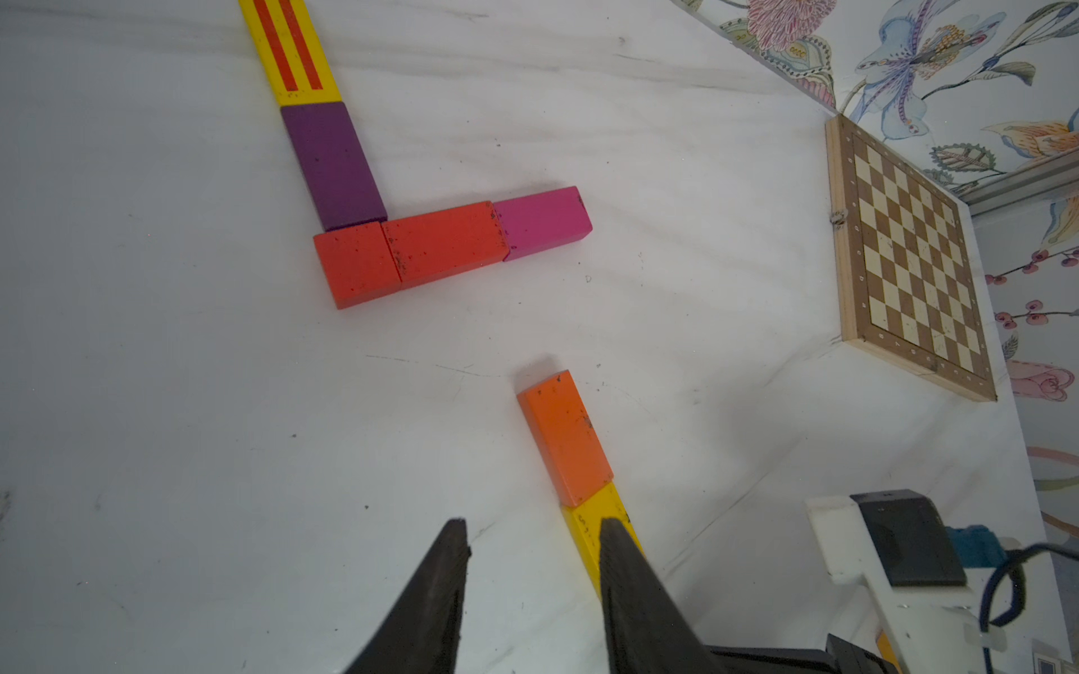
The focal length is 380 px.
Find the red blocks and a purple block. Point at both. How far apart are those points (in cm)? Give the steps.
Red blocks: at (443, 242), depth: about 19.1 cm
Purple block: at (334, 166), depth: about 17.8 cm
Gap in the image plane: about 5.8 cm
Depth gap = 19.1 - 17.8 = 1.3 cm
Total distance = sqrt(gap in the image plane^2 + depth gap^2) = sqrt(5.8^2 + 1.3^2) = 5.9 cm
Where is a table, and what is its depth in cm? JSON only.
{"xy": [174, 408], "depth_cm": 14.8}
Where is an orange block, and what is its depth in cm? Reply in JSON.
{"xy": [565, 437], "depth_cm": 19.5}
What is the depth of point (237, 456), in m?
0.153
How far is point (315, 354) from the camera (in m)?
0.171
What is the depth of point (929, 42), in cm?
41.2
